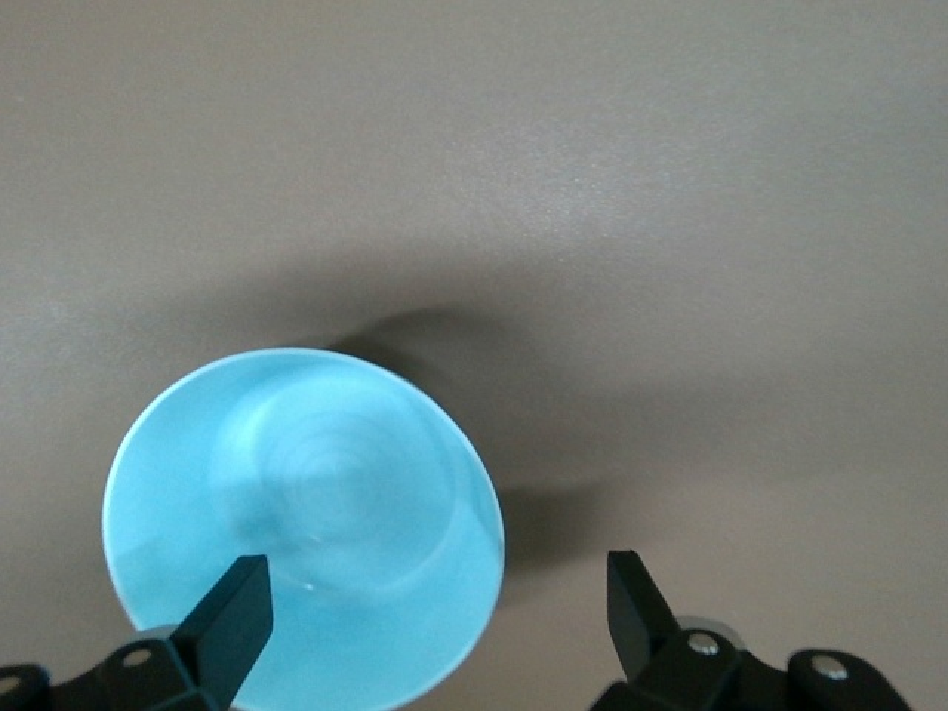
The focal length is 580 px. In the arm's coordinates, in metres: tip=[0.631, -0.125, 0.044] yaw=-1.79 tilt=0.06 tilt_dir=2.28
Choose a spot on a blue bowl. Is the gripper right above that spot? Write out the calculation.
Blue bowl: at (304, 458)
Spot straight below the gripper: (451, 499)
Offset right in the image ≈ -0.055 m
Offset up in the image ≈ 0.015 m
Image right, in the arm's axes = (cos(yaw), sin(yaw)) = (cos(-1.79), sin(-1.79)) = (-0.217, -0.976)
Image up, in the arm's axes = (-sin(yaw), cos(yaw)) = (0.976, -0.217)
Move = offset right * image right + offset up * image up = -0.055 * (-0.217, -0.976) + 0.015 * (0.976, -0.217) = (0.027, 0.050) m
New position = tip + move = (0.631, -0.125) + (0.027, 0.050) = (0.658, -0.075) m
Distance to move = sqrt(0.027^2 + 0.050^2) = 0.057 m
Lined up (within 0.02 m)? 0.057 >= 0.02, so no
